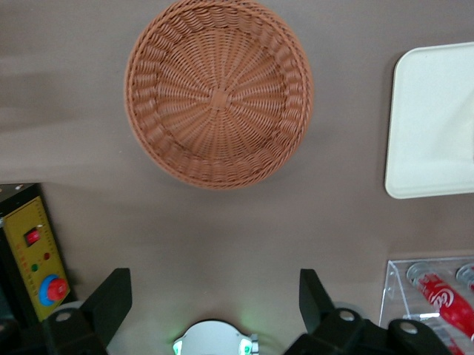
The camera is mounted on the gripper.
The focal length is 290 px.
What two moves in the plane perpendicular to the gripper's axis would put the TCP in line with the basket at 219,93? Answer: Left: 1.8 centimetres, up: 14.4 centimetres
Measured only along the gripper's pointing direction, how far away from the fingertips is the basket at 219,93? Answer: About 34.5 centimetres
